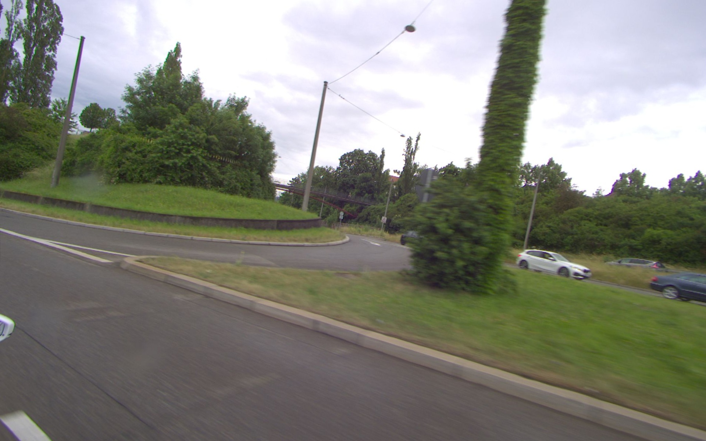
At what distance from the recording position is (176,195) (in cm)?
2181

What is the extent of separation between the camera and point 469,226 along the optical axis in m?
8.61

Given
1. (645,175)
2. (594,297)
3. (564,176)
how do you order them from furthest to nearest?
(564,176), (645,175), (594,297)

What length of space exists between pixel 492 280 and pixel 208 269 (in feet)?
23.2

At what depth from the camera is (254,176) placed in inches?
1144

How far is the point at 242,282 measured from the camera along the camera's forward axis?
24.8 feet

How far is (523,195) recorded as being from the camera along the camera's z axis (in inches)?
2554

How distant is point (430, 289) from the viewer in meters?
9.69

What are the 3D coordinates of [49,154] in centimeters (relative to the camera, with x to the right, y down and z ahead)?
(-2657, -637, 3164)

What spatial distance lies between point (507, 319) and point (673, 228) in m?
44.5

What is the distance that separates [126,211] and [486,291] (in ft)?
59.0

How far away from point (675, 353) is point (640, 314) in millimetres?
3351

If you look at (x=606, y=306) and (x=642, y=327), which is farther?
(x=606, y=306)

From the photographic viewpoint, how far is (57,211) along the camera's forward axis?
1927cm

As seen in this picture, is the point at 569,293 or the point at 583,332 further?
the point at 569,293

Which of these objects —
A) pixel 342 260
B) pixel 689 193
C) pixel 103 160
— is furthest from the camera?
pixel 689 193

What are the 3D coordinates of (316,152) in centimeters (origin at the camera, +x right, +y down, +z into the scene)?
(-332, -648, 3133)

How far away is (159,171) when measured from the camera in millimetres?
25310

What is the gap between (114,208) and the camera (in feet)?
62.7

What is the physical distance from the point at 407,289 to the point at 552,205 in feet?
182

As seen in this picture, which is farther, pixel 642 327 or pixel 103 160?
pixel 103 160

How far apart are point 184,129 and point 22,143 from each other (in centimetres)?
1642

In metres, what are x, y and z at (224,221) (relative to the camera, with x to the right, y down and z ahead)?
(-6.98, -0.44, 19.39)
